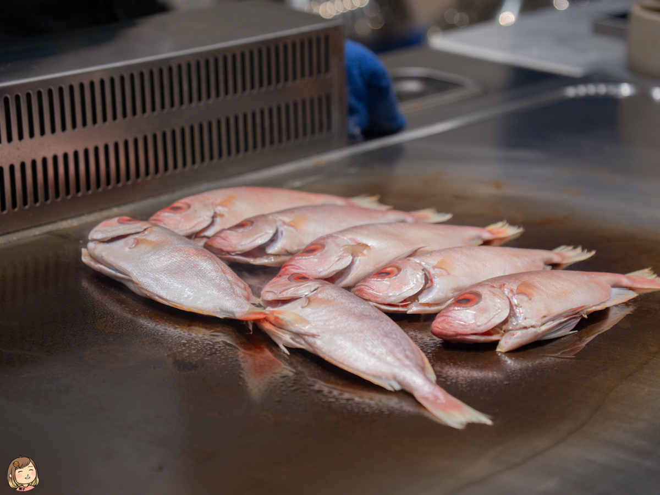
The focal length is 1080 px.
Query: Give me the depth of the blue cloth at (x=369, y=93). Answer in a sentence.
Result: The blue cloth at (x=369, y=93) lies at roughly 1.45 meters from the camera.
